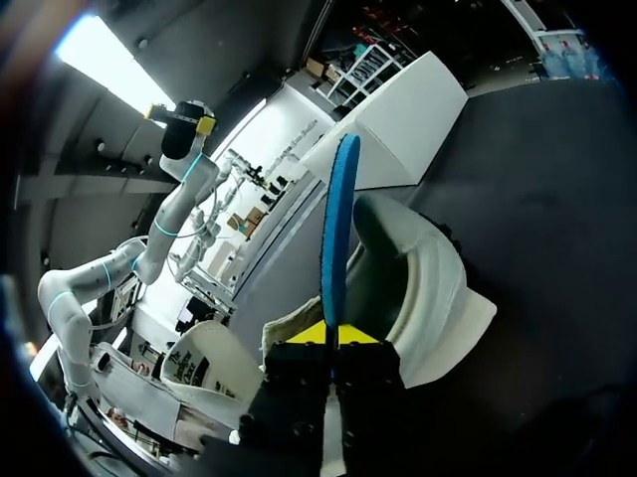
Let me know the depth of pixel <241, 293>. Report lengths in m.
1.060 m
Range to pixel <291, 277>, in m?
0.499 m
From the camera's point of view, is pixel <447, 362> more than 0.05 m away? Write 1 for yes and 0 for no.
1
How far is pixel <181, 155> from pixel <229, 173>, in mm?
1184 mm
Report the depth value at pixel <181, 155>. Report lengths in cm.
29.8 cm
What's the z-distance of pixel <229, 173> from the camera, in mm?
1330 mm
